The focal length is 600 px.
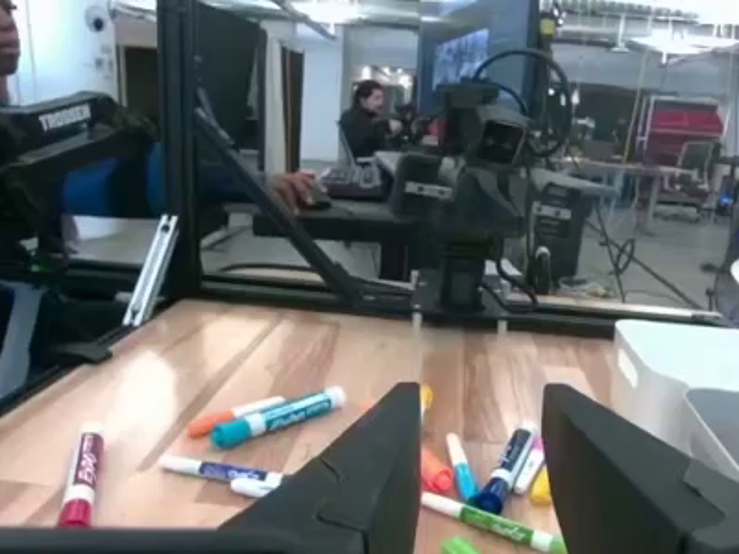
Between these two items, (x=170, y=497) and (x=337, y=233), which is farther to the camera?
(x=337, y=233)

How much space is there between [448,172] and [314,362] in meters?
0.23

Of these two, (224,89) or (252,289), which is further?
(224,89)

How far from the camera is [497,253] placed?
2.430 ft

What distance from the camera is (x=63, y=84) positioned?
410.1 cm

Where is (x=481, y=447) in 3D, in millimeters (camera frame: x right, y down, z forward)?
(89, 136, 468)

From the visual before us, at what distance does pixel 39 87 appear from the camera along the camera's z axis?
4071 millimetres

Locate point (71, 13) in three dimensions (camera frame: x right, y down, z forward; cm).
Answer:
(-187.3, -166.0, 402.5)

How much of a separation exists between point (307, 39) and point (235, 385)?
4799mm

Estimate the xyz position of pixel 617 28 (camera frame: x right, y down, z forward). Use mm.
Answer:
(1873, -1873, 4416)

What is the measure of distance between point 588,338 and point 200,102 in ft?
1.82

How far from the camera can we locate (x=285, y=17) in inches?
191.68

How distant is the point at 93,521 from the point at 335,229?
2.664 ft

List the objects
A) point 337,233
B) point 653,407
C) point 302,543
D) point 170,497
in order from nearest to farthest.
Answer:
point 302,543, point 170,497, point 653,407, point 337,233

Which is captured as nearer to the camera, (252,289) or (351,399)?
(351,399)

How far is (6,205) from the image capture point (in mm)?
765

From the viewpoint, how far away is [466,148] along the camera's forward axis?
59.3cm

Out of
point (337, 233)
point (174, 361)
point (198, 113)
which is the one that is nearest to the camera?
point (174, 361)

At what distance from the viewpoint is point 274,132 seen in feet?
17.38

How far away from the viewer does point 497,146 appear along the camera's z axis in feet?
1.93

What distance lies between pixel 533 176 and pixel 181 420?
1.294 ft

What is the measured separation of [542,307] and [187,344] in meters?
0.45

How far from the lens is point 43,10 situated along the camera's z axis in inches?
156.89
